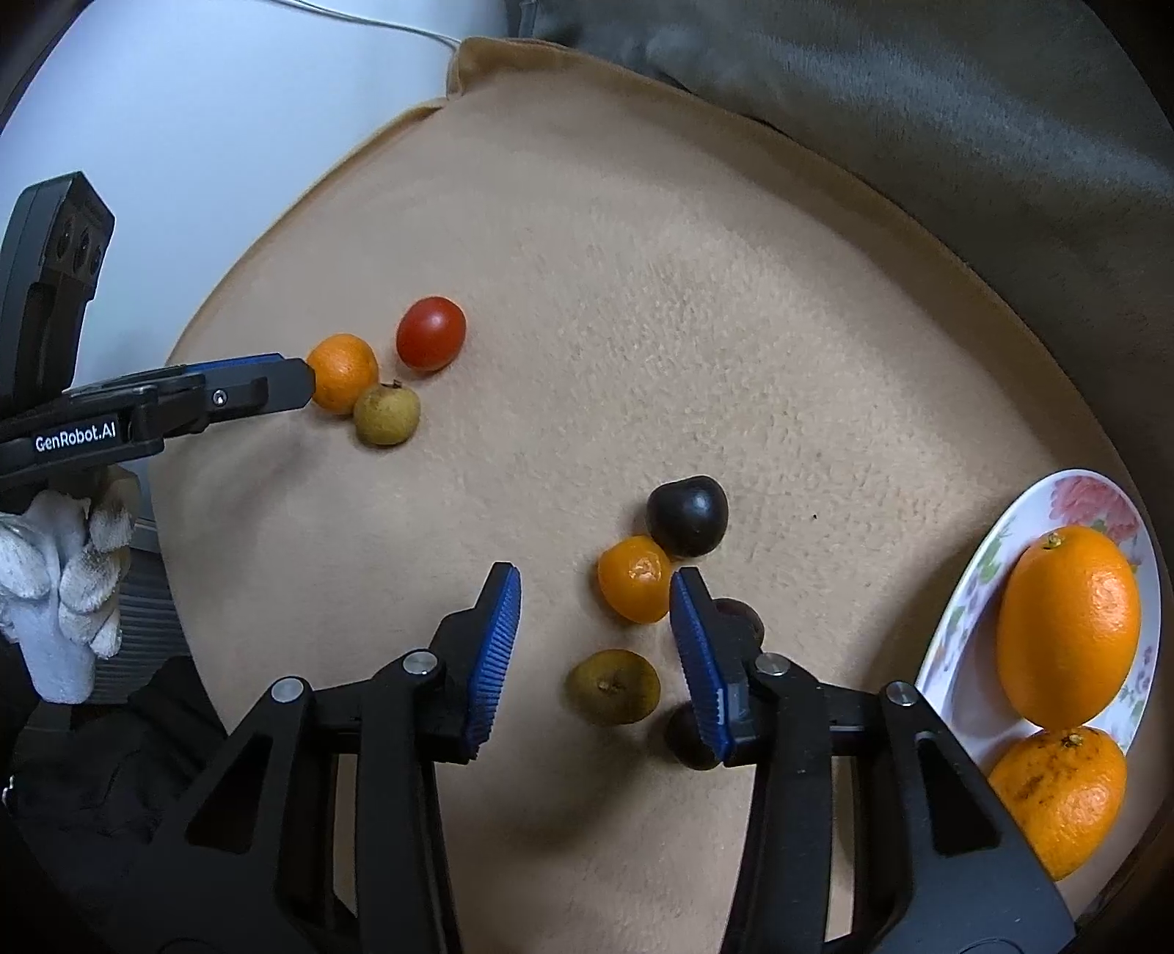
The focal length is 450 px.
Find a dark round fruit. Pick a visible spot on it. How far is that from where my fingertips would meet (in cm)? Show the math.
Where the fingertips would meet: at (595, 588), depth ≈ 12.9 cm
Dark round fruit: at (686, 515), depth ≈ 13.6 cm
Ahead = object depth − fingertip depth = 13.6 − 12.9 = 0.7 cm
Right of the fingertips ≈ 2.8 cm
Down from the fingertips ≈ -2.1 cm
Total distance = √(ahead² + right² + down²) = √(0.7² + 2.8² + (-2.1)²) = 3.6 cm
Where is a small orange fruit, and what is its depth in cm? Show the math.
Pixel: (632, 579)
Edges: (627, 621), (638, 535)
Size in pixels = √((638 − 627)² + (621 − 535)²) = 87 px
Real size ≈ 2.8 cm
Depth = focal length × real size ÷ size in pixels = 450 × 2.8 ÷ 87 = 14.5 cm
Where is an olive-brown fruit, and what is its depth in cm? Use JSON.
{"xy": [611, 685], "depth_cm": 12.7}
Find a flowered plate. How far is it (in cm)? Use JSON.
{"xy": [963, 625], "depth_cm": 10.4}
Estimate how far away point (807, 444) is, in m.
0.152
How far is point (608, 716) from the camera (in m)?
0.127
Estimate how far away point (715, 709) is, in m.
0.071
